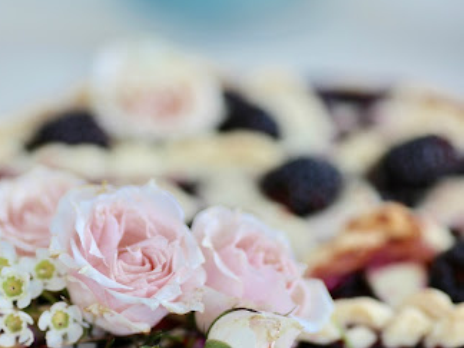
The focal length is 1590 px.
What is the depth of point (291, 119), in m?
0.606
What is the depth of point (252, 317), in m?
0.438
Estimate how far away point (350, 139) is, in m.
0.593
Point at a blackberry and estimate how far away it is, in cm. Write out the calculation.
Pixel: (69, 131)
Edges: (32, 135), (102, 129)
Span in pixels = √((102 - 32)² + (135 - 129)²) = 70 px
Real span ≈ 2.6 cm
Distance from the camera = focal length × real span / span in pixels = 1590 × 2.6 / 70 = 59.1 cm
